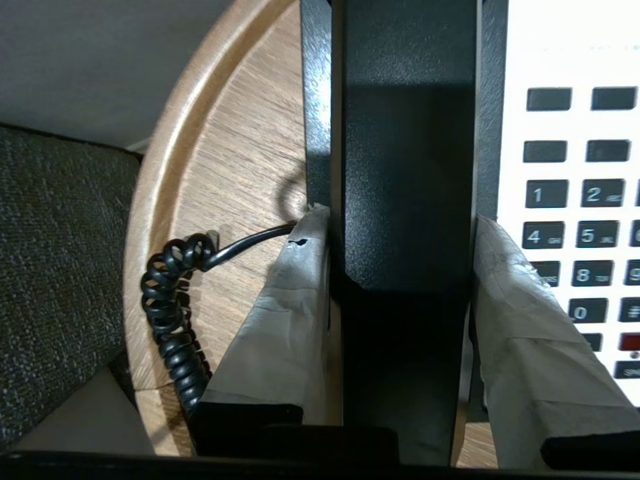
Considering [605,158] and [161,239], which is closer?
[605,158]

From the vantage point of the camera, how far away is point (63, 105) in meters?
0.479

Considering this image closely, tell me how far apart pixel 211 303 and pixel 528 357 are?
0.170 meters

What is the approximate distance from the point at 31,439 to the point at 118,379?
13.7 cm

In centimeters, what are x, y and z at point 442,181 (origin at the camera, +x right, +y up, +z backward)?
(2.6, 1.2, -8.8)

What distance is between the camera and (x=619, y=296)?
0.514ft

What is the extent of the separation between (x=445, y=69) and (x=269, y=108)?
0.125 meters

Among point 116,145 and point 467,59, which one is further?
point 116,145

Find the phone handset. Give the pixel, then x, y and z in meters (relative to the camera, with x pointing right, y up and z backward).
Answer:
[407, 146], at (0.018, 0.019, -0.088)

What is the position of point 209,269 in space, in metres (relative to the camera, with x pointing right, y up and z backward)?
(-0.050, -0.014, -0.209)

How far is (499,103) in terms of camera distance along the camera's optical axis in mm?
146

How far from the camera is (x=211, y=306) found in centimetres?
21.1

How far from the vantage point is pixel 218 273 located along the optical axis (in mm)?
208

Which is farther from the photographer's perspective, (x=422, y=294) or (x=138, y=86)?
(x=138, y=86)

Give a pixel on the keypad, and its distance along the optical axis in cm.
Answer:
(600,227), 15.2 cm

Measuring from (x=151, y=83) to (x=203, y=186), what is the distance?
14.45 inches

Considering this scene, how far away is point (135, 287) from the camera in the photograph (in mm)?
206

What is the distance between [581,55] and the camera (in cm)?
14.0

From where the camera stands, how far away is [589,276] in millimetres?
156
